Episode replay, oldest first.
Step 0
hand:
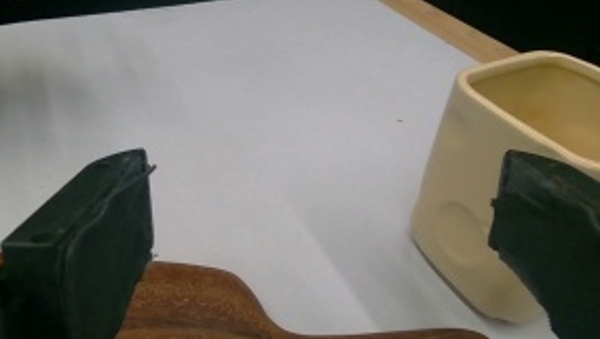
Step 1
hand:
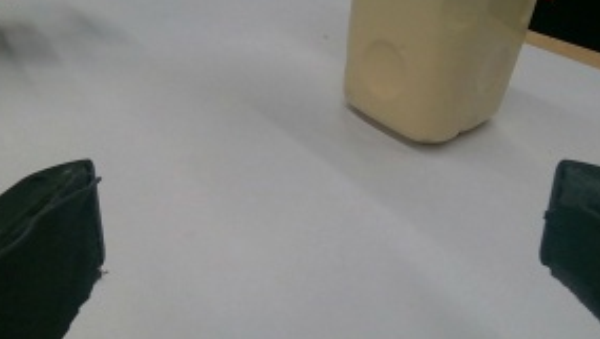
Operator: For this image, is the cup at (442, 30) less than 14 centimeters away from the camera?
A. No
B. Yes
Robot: A.
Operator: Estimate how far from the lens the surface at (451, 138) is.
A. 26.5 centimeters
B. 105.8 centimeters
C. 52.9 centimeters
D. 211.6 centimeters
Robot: A.
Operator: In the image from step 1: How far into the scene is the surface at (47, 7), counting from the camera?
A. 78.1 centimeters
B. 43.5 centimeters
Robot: B.
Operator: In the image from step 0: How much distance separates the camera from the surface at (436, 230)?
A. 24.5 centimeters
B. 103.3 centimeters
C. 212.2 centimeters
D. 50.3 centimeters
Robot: A.
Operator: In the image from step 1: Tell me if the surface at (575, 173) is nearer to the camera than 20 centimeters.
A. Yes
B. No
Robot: A.
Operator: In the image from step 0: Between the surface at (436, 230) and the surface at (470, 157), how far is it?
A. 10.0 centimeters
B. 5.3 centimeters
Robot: B.
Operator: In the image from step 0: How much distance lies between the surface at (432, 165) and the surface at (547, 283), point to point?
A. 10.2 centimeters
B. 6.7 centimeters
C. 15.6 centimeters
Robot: C.
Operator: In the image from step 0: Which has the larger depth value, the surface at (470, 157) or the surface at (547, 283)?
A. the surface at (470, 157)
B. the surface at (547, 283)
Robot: A.
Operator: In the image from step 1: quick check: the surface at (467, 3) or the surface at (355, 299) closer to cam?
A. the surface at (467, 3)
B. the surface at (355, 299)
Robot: B.
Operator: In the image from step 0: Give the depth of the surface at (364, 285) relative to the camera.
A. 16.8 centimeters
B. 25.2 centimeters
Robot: B.
